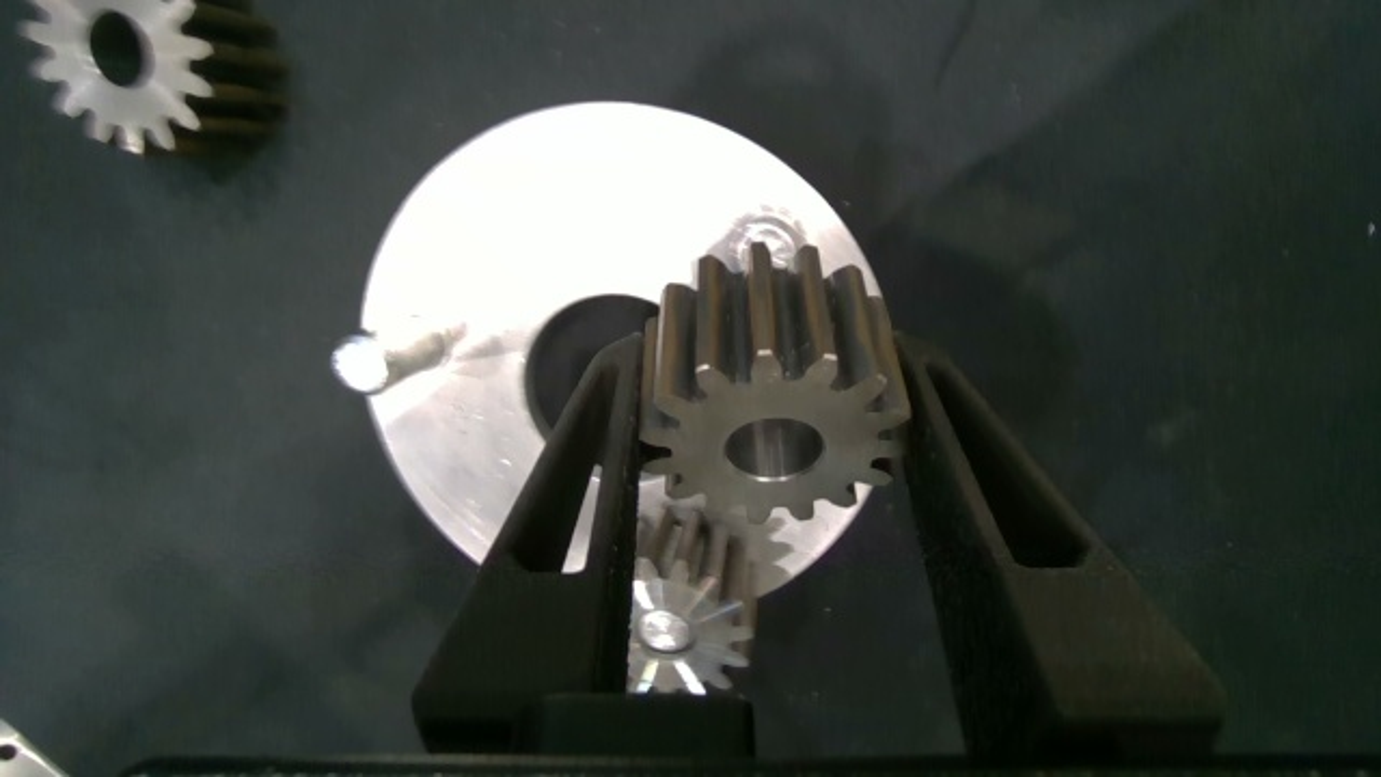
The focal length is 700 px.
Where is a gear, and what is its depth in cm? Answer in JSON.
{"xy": [773, 389], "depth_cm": 9.8}
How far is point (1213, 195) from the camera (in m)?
0.15
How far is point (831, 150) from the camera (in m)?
0.16
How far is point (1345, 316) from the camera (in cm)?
15.8
